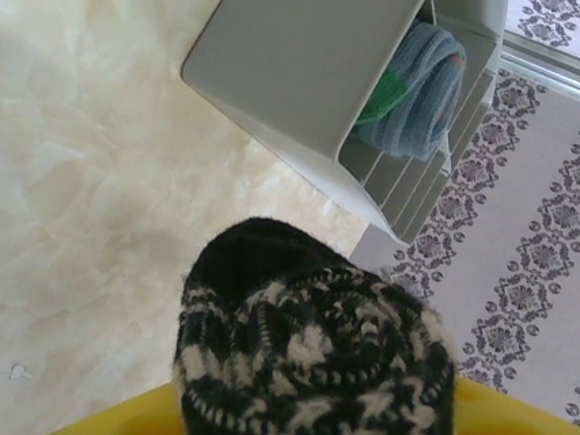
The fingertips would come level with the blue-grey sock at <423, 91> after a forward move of 14.6 centimeters.
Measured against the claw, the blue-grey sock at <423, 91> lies right.
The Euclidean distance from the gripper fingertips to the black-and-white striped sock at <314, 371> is 3.9 centimeters.
